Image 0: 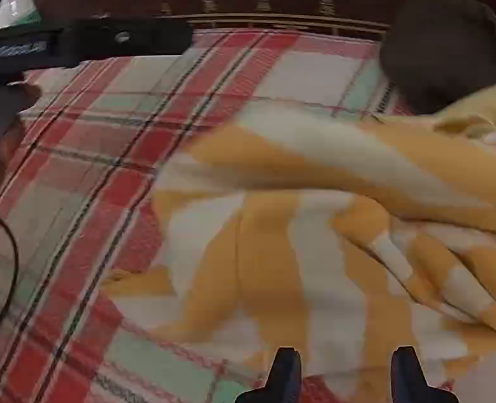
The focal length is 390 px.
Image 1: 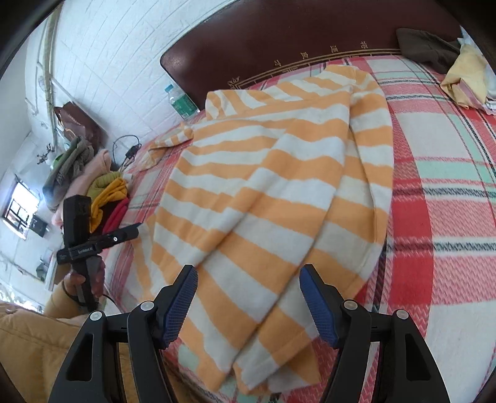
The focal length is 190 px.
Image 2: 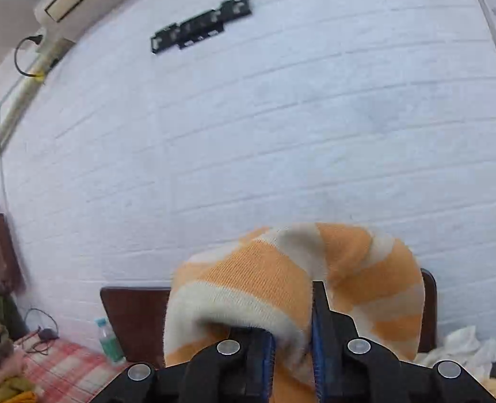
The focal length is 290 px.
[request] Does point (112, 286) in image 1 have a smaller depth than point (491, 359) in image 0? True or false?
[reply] false
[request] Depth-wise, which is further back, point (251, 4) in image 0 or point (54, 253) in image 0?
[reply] point (251, 4) in image 0
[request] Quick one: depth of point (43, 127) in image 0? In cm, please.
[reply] 49.9 cm
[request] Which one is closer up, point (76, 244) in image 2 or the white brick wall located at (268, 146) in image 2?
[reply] the white brick wall located at (268, 146) in image 2
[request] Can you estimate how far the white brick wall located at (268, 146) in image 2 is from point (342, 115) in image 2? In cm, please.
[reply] 14.4 cm
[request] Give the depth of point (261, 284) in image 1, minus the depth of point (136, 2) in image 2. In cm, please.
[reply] -45.0 cm
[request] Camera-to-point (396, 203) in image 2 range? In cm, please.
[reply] 47.4 cm
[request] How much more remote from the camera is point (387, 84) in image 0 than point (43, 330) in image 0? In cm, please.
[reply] 6.9 cm
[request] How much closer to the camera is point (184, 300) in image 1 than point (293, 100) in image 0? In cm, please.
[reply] 28.8 cm
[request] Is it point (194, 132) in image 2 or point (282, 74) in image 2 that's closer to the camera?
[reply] point (282, 74) in image 2
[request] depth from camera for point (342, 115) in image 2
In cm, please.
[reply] 47.3 cm
